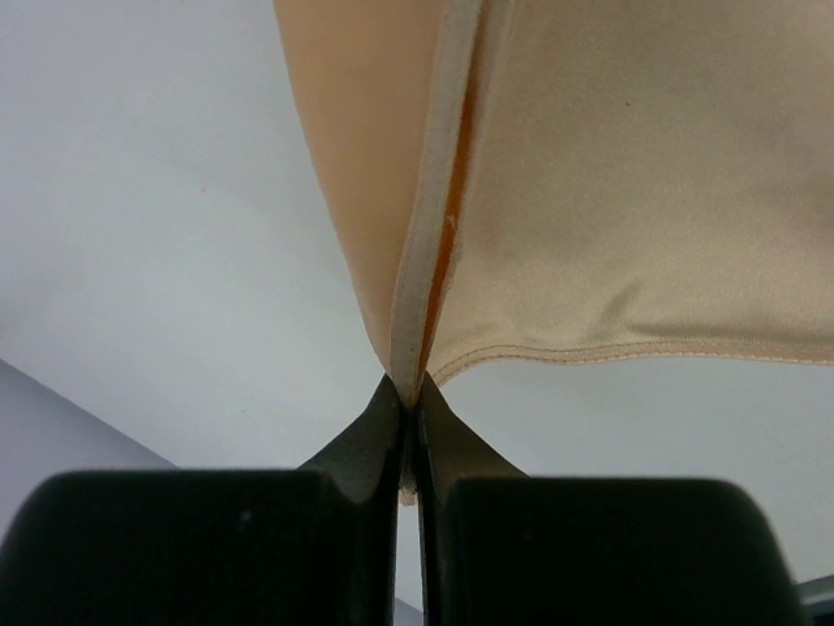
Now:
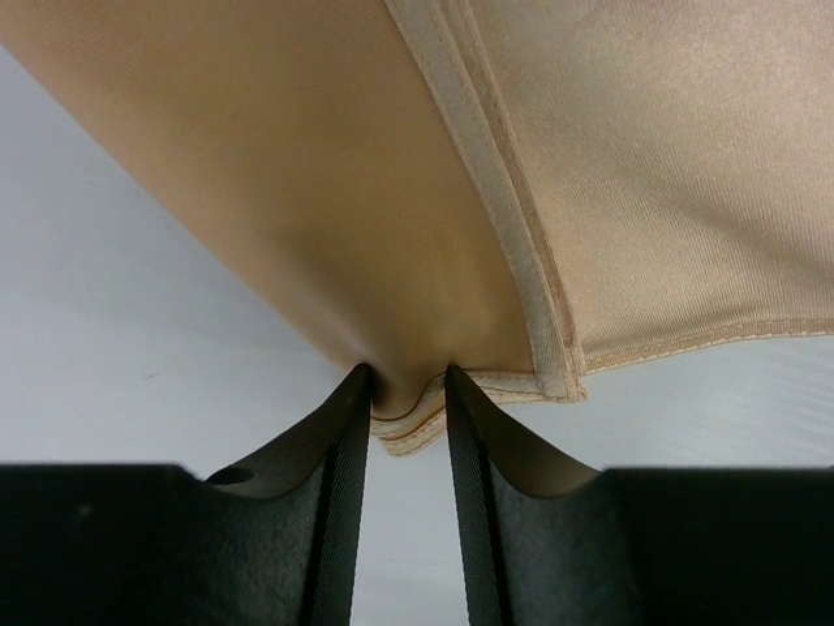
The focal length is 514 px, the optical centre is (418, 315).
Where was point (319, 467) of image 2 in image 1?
on the gripper
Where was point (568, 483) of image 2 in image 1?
on the gripper
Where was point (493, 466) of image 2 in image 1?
on the gripper
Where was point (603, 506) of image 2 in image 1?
on the gripper
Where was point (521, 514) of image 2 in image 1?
on the gripper
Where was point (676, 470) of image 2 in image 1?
on the gripper
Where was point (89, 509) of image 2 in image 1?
on the gripper
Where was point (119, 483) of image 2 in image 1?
on the gripper
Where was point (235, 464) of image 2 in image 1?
on the gripper
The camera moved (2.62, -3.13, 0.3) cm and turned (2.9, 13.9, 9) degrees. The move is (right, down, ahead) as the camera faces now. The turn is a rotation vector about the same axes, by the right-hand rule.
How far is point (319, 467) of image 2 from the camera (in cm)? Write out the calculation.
In image 1: it moves with the camera, so can't triangulate
Depth by eye ≈ 7.9 cm
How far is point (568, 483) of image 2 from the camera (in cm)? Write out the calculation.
In image 1: it moves with the camera, so can't triangulate
Depth by eye ≈ 7.0 cm
